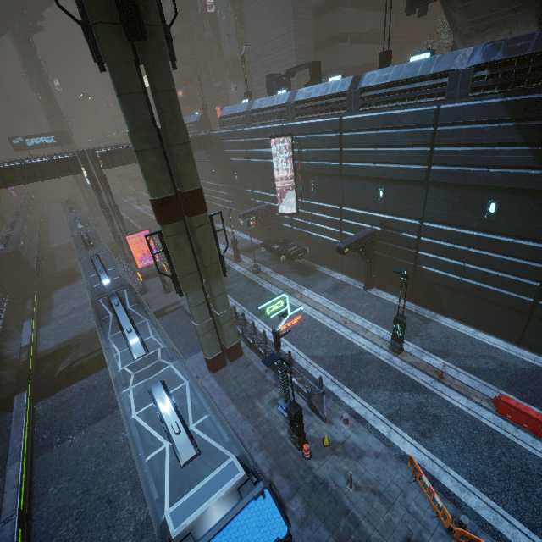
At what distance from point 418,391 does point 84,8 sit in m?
19.5

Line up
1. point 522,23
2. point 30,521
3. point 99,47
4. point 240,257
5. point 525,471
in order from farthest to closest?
1. point 240,257
2. point 522,23
3. point 30,521
4. point 525,471
5. point 99,47

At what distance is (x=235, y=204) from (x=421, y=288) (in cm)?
2301

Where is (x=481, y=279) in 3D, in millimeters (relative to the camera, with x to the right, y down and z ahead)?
(11485, 485, 14789)

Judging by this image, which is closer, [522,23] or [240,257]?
[522,23]

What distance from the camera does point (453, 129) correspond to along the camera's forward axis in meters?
13.2

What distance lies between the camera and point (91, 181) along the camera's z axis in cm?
2664

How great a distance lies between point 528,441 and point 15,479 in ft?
72.7

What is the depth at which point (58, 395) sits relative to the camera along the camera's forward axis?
17250 millimetres

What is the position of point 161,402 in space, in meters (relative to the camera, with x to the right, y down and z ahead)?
(-3.69, 4.43, 9.12)

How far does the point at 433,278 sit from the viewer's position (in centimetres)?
1694

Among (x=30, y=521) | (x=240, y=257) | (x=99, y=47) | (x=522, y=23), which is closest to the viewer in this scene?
(x=99, y=47)

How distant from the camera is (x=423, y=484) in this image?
964 centimetres

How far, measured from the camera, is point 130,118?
9.52 meters

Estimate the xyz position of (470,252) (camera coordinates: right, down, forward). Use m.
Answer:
(10.82, -0.99, 14.70)

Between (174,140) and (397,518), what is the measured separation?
15.9 metres

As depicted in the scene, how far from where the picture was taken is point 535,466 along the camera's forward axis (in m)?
10.1

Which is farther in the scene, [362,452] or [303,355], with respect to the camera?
[303,355]

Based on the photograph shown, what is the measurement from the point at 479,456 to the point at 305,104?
22.5 m

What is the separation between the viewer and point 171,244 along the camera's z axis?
11812 mm

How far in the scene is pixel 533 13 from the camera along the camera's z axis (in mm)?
14859

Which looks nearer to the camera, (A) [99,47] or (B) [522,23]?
(A) [99,47]

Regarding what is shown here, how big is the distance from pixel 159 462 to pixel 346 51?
4021 cm
